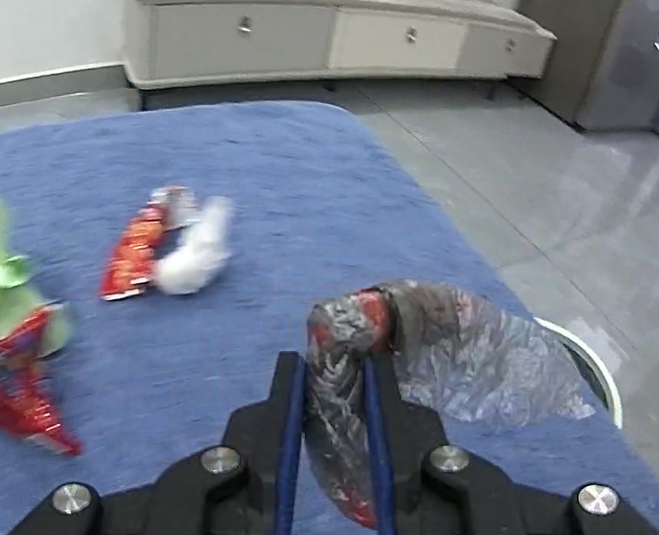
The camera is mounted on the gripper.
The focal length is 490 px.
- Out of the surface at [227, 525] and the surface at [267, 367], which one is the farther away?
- The surface at [267, 367] is more distant.
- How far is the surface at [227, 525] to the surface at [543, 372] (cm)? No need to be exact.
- Roughly 10 centimetres in a straight line.
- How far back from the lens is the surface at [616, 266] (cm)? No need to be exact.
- It's roughly 129 centimetres from the lens.
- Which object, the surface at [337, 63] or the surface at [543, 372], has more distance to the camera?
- The surface at [337, 63], it's more distant.
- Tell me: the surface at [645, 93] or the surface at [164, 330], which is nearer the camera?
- Looks like the surface at [164, 330].
